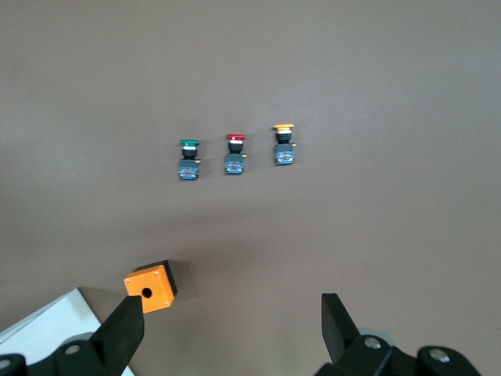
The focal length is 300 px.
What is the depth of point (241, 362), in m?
0.676
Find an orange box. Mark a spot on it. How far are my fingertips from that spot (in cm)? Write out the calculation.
Where the fingertips would meet: pixel (232, 299), depth ≈ 16.4 cm
Orange box: pixel (150, 282), depth ≈ 59.0 cm
Forward = object depth - fingertip depth = 59.0 - 16.4 = 42.6 cm
Right of the fingertips ≈ -18.8 cm
Down from the fingertips ≈ 12.2 cm
Distance = √(forward² + right² + down²) = √(42.6² + (-18.8)² + 12.2²) = 48.1 cm
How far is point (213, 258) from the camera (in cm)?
64.8
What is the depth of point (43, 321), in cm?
53.6
